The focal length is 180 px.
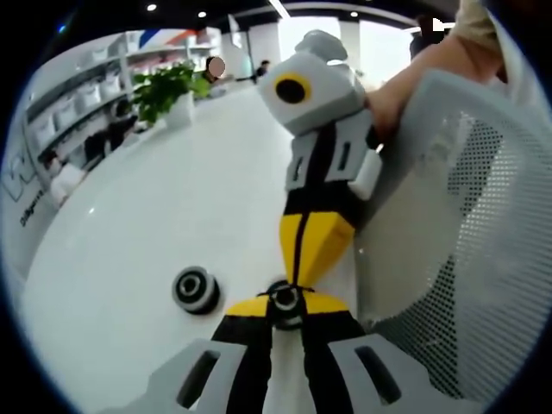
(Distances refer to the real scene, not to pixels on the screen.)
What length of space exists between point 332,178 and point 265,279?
0.338 ft

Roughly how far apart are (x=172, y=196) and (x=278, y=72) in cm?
24.9

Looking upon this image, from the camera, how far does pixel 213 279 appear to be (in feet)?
0.457

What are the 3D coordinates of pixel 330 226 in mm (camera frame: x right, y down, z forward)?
(27, 8, 99)

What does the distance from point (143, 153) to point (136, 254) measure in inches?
19.33

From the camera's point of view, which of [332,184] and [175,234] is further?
[175,234]

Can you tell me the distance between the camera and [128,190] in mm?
308

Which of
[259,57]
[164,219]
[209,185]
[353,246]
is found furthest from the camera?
[259,57]

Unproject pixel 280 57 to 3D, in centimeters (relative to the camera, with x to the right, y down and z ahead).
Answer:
(-2.2, -374.2, 326.6)

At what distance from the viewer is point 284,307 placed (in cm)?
11.6

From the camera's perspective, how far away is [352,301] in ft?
0.429

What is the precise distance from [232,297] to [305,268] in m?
0.081

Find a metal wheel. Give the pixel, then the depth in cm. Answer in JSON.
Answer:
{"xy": [285, 297], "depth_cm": 12.4}

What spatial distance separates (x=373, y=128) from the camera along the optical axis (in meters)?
0.110

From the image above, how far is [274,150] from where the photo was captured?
1.063 ft

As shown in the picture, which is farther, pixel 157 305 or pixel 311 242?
pixel 157 305

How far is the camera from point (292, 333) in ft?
0.388

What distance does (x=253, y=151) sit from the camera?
1.091 feet
